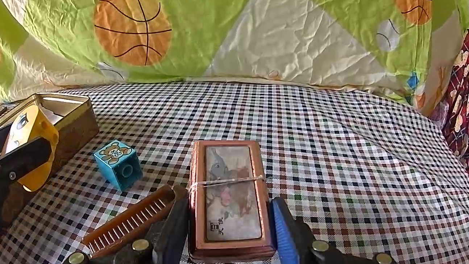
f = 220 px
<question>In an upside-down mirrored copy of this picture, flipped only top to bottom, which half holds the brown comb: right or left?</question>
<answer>left</answer>
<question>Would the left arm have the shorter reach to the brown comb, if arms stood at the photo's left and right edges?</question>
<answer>yes</answer>
